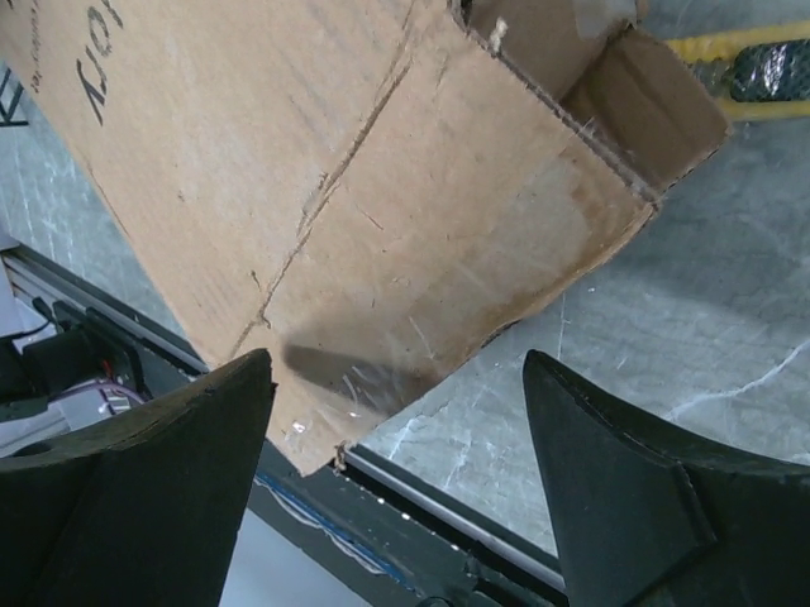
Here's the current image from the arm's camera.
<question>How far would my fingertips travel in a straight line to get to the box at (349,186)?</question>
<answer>roughly 6.0 cm</answer>
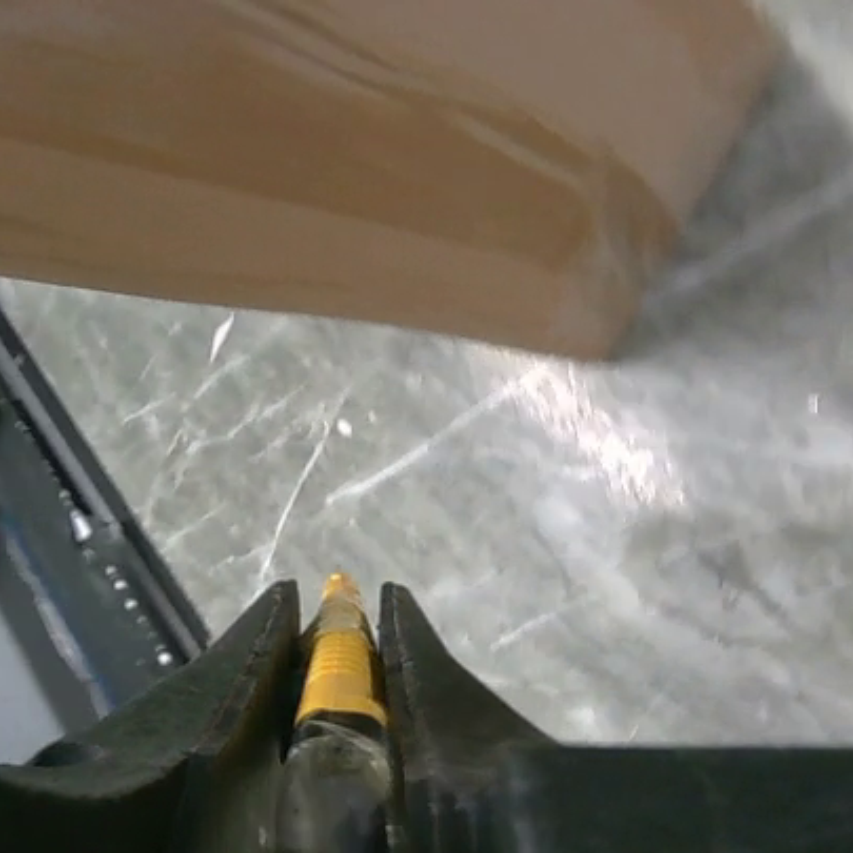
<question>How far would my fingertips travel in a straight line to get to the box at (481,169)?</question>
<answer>roughly 9.0 cm</answer>
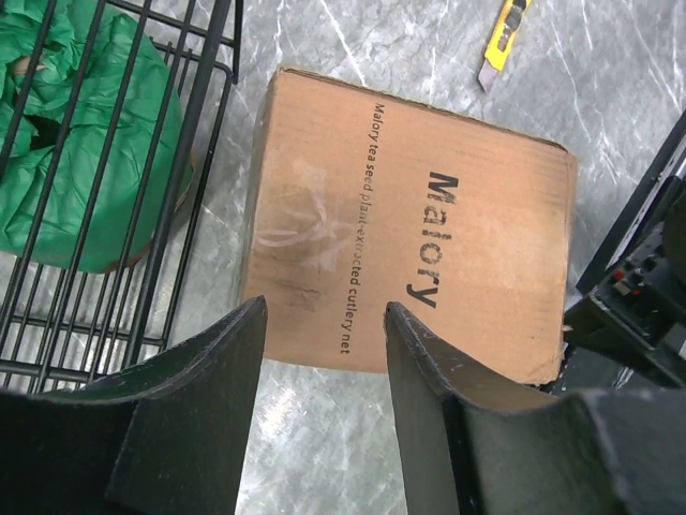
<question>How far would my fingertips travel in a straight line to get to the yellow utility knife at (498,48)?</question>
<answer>roughly 37.5 cm</answer>
